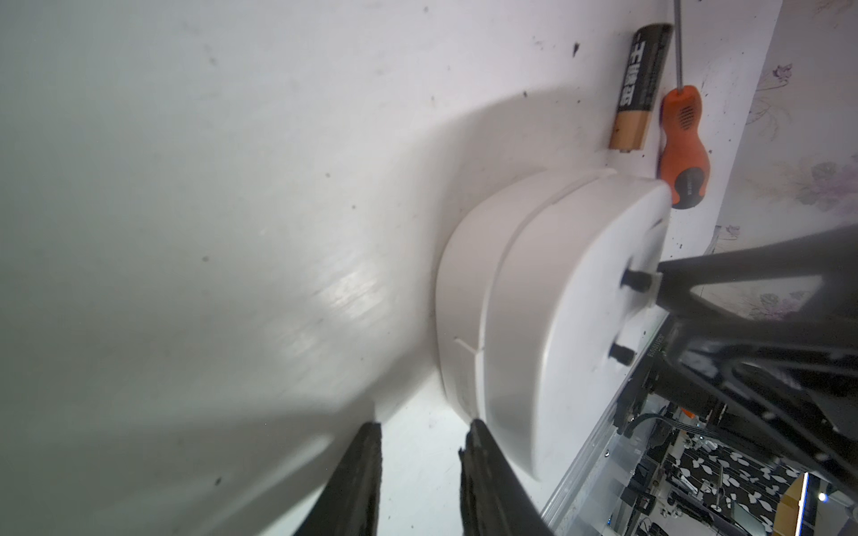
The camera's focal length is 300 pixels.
(1) Relative to where the hand is now, is the single orange-handled screwdriver at (683, 143) left or right? Answer in JSON.
Solution: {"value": "right"}
(2) Advance the TCP 30 cm along its approach direction: would it remain short of the single orange-handled screwdriver at (683, 143)? Answer in JSON.
Solution: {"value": false}
(3) Based on the wrist camera, what up or down move of the end effector aligns it with the single orange-handled screwdriver at (683, 143) in cm? Answer in JSON. Count down as positive.
Solution: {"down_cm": -6.6}
